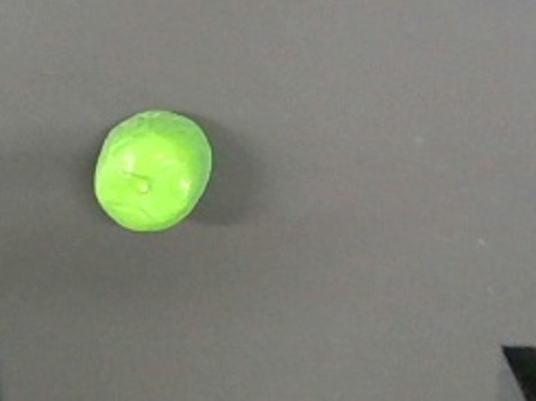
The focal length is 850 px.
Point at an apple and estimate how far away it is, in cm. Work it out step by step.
Pixel: (153, 171)
Edges: (153, 112), (153, 232)
Span in the image = 232 - 112 = 120 px
True span ~ 7.6 cm
Distance from the camera = focal length * true span / span in the image = 850 * 7.6 / 120 = 53.8 cm
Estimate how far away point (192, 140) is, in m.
0.541
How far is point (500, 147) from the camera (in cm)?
58.1
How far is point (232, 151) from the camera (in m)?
0.585
